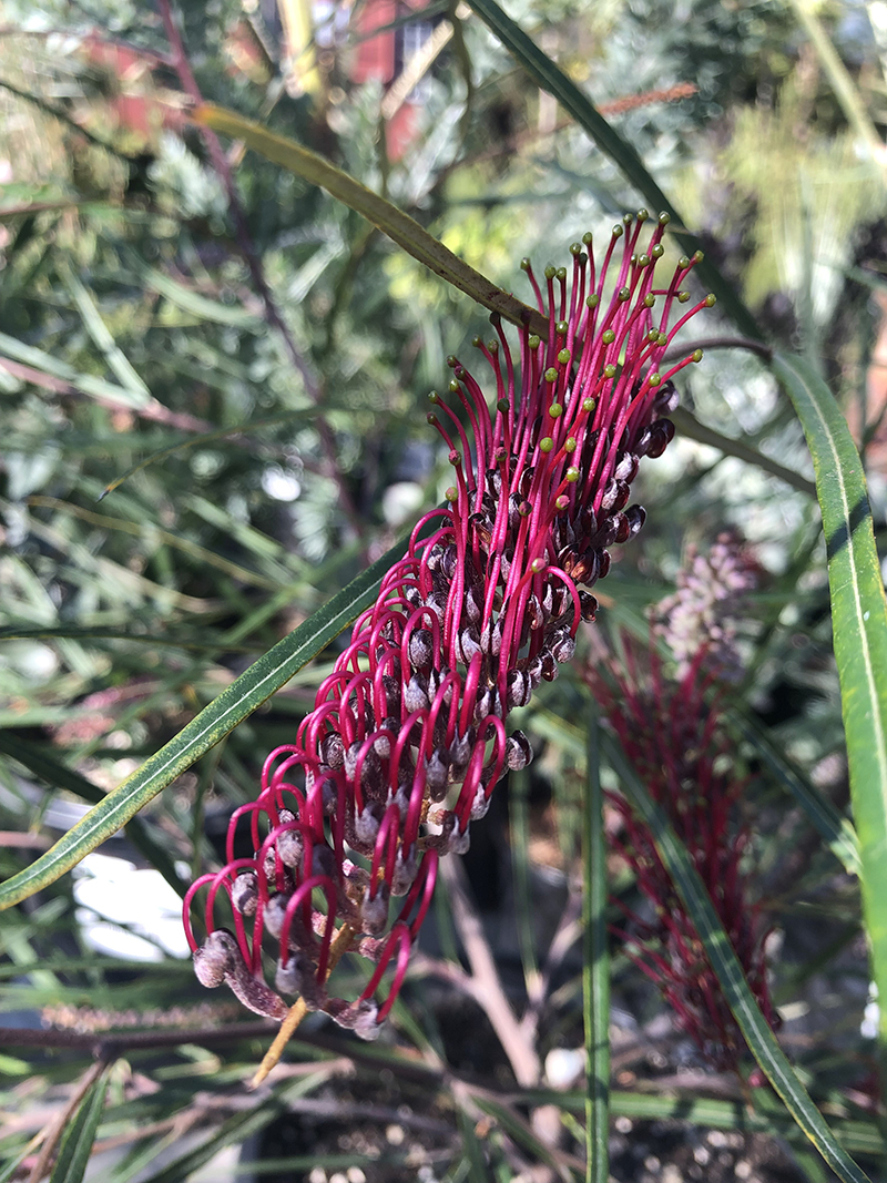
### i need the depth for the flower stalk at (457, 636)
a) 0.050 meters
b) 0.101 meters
b

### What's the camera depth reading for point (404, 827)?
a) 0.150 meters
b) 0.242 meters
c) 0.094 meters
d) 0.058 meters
c

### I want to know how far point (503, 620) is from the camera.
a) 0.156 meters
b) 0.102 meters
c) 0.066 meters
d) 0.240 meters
b

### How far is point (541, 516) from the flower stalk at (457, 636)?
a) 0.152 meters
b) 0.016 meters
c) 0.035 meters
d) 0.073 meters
b

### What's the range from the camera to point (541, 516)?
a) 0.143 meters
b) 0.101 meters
b

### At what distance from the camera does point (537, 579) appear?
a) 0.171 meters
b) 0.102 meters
b

